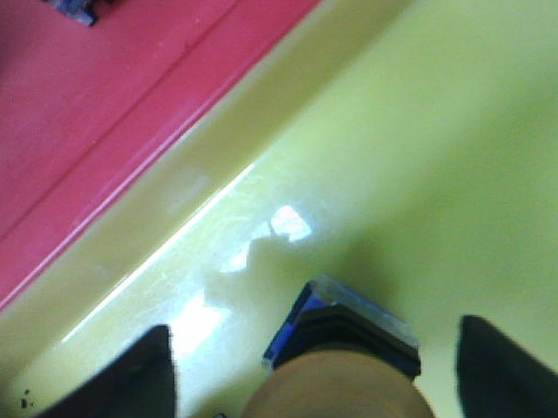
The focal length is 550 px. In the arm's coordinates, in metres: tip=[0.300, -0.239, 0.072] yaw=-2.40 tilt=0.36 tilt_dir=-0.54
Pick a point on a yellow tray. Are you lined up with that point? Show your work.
Yellow tray: at (450, 145)
Spot straight below the gripper: (343, 309)
Offset right in the picture ≈ 0.035 m
Offset up in the picture ≈ 0.051 m
Picture right, in the arm's axes = (cos(yaw), sin(yaw)) = (cos(-2.40), sin(-2.40)) = (-0.737, -0.675)
Picture up, in the arm's axes = (-sin(yaw), cos(yaw)) = (0.675, -0.737)
Move = offset right * picture right + offset up * picture up = 0.035 * (-0.737, -0.675) + 0.051 * (0.675, -0.737) = (0.009, -0.061) m
Target = tip + move = (0.300, -0.239) + (0.009, -0.061) = (0.309, -0.300) m
Distance to move = sqrt(0.009^2 + (-0.061)^2) = 0.062 m
Lined up (within 0.02 m)? 0.062 >= 0.02, so no
